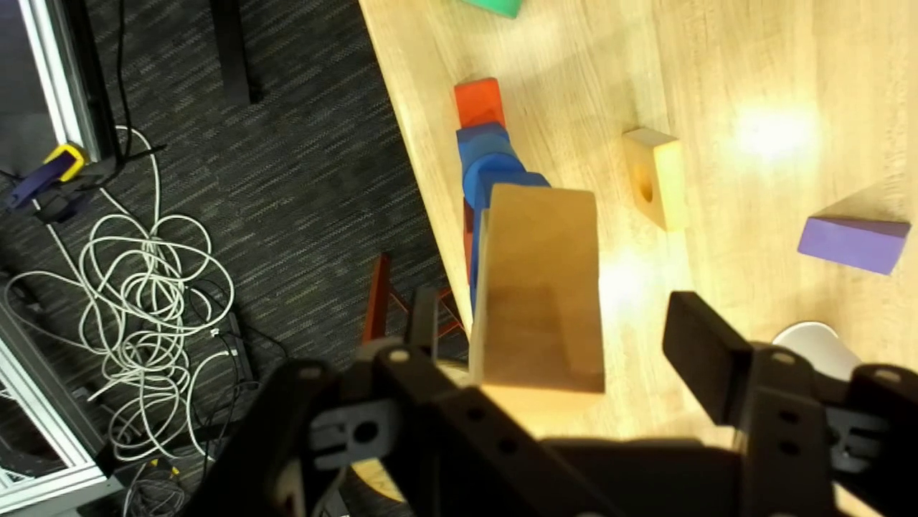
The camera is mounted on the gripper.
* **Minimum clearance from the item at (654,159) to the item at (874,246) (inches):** 6.4 inches
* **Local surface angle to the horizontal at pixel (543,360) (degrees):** 49°
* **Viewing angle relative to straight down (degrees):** 22°
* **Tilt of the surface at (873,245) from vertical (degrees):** 59°
